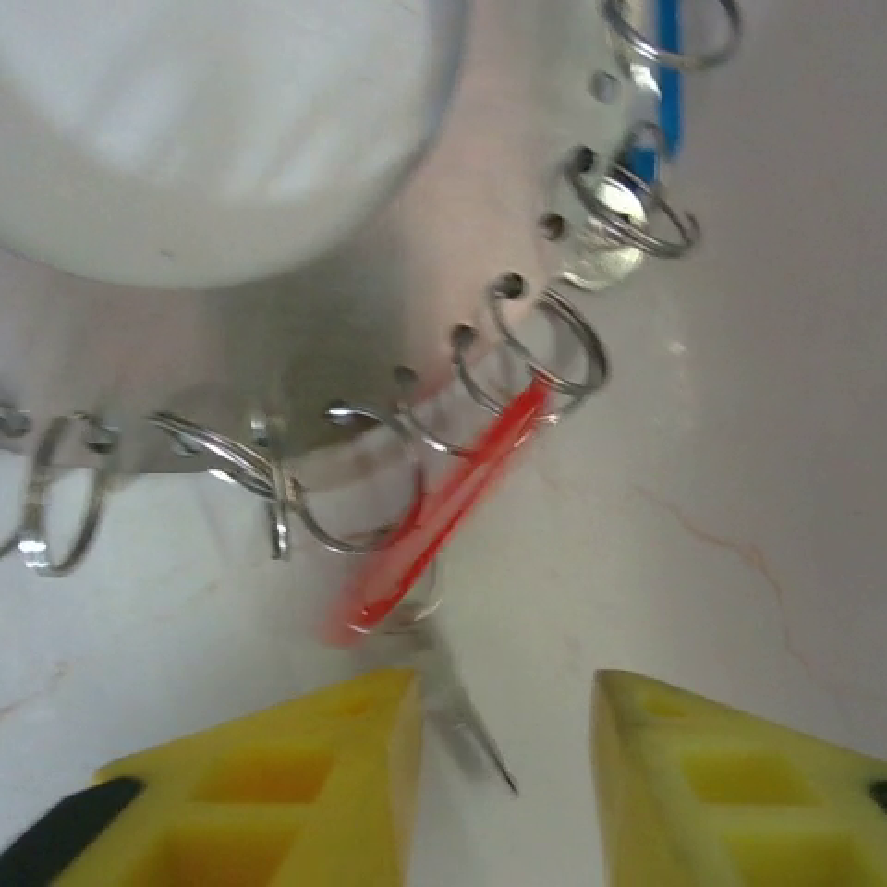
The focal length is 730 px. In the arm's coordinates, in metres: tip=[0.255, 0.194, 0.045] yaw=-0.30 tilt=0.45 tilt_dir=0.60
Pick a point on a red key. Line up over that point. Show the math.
Red key: pixel (455, 490)
Going straight down, the gripper lands at: (454, 616)
Offset right in the image ~ 0.000 m
Offset up in the image ~ 0.022 m
Image right, in the arm's axes = (cos(yaw), sin(yaw)) = (cos(-0.30), sin(-0.30)) = (0.955, -0.296)
Image up, in the arm's axes = (-sin(yaw), cos(yaw)) = (0.296, 0.955)
Move = offset right * image right + offset up * image up = 0.000 * (0.955, -0.296) + 0.022 * (0.296, 0.955) = (0.007, 0.021) m
Goal = tip + move = (0.255, 0.194) + (0.007, 0.021) = (0.262, 0.215) m
Length of the move = sqrt(0.007**2 + 0.021**2) = 0.022 m
Lined up before the move (within 0.02 m)? 0.022 >= 0.02, so no
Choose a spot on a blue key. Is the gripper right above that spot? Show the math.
Blue key: pixel (658, 85)
Going straight down, the gripper lands at: (454, 616)
Offset right in the image ~ 0.035 m
Offset up in the image ~ 0.089 m
Image right, in the arm's axes = (cos(yaw), sin(yaw)) = (cos(-0.30), sin(-0.30)) = (0.955, -0.296)
Image up, in the arm's axes = (-sin(yaw), cos(yaw)) = (0.296, 0.955)
Move = offset right * image right + offset up * image up = 0.035 * (0.955, -0.296) + 0.089 * (0.296, 0.955) = (0.060, 0.075) m
Goal = tip + move = (0.255, 0.194) + (0.060, 0.075) = (0.315, 0.269) m
Length of the move = sqrt(0.060**2 + 0.075**2) = 0.096 m
Lined up (within 0.02 m)? 0.096 >= 0.02, so no
